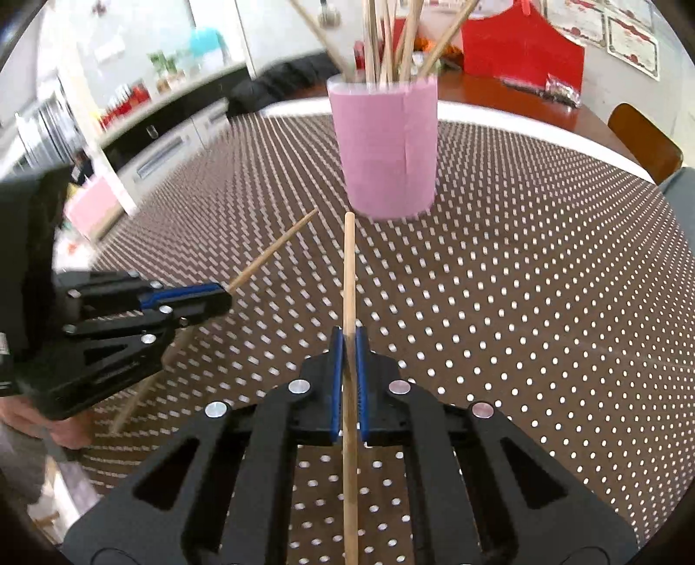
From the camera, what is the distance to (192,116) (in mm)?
920

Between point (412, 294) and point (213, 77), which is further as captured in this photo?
point (213, 77)

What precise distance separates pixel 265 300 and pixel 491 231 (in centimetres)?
17.9

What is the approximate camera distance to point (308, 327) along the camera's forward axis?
0.16 metres

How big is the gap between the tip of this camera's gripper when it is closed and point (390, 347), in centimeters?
3.1

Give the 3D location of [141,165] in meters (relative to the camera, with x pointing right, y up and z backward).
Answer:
(-0.842, 0.415, -0.787)

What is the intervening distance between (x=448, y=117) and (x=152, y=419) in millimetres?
495

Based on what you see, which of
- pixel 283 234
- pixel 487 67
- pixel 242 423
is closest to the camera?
pixel 242 423

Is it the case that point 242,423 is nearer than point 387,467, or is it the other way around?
point 242,423

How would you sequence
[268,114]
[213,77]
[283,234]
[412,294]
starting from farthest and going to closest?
1. [213,77]
2. [268,114]
3. [283,234]
4. [412,294]

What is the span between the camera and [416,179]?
189 millimetres

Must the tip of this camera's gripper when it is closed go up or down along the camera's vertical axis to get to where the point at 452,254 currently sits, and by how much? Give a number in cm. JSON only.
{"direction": "up", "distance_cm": 4.6}

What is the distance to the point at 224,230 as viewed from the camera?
243 millimetres

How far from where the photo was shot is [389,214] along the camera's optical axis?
0.694 ft

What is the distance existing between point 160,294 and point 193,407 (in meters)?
0.08

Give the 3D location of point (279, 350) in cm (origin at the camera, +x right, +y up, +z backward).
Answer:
(-4.3, -5.1, -15.6)

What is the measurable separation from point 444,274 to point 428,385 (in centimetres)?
7.6

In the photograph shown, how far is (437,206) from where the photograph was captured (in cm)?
21.7

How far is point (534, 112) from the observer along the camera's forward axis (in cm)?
37.3

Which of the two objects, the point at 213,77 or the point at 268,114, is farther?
the point at 213,77

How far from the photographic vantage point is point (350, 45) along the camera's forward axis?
2.783 feet

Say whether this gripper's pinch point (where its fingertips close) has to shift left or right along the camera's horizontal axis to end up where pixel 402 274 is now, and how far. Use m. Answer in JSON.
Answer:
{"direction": "right", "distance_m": 0.035}

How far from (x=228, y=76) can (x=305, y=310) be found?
1.41 m

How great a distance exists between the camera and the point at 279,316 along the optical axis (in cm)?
17.2

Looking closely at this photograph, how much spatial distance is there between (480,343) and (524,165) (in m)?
0.23

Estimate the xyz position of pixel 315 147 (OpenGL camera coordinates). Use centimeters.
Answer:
(-4.3, 15.6, -32.4)

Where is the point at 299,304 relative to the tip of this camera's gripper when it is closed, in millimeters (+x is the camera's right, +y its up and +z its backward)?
(-34, 13, -47)
